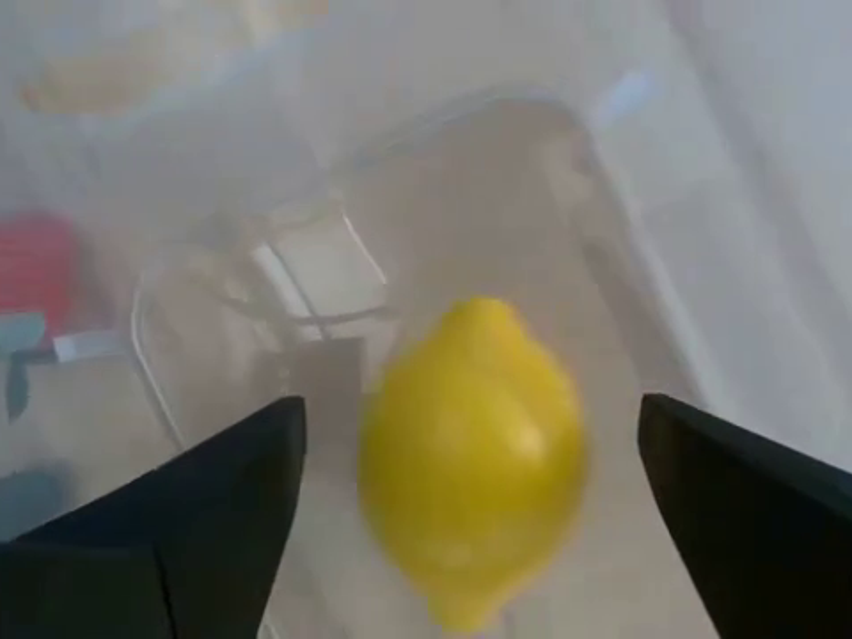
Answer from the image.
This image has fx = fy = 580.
Query: With axes x right, y down, z forward, give the vector in millimetres that goes from the camera to the yellow lemon.
Result: [10, 22, 108]
